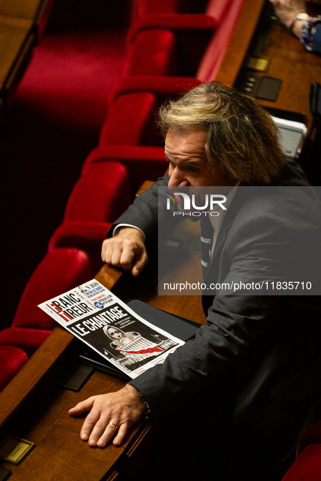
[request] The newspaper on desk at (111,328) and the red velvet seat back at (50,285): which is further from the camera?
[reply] the red velvet seat back
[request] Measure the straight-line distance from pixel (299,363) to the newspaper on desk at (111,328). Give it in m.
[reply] 0.435 m
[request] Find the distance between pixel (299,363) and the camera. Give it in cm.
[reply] 155.3 cm
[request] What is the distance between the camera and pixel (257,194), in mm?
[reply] 1530 mm
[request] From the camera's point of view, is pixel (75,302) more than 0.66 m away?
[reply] yep
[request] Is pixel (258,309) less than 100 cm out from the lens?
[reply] nope
